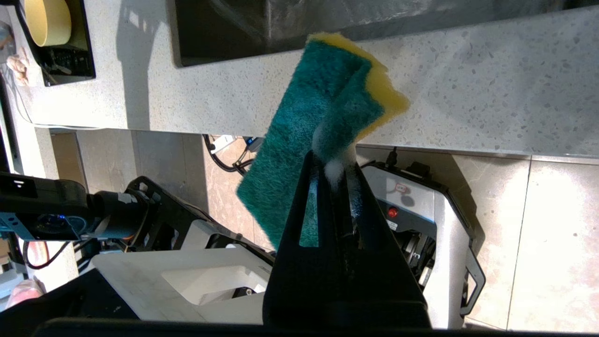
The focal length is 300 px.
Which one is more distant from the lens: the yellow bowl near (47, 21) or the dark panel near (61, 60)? the dark panel
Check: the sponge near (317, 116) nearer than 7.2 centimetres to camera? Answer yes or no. no
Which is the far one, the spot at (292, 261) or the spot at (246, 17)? the spot at (246, 17)
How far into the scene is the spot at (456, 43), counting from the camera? about 24.4 centimetres
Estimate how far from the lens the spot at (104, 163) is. about 269.9 centimetres
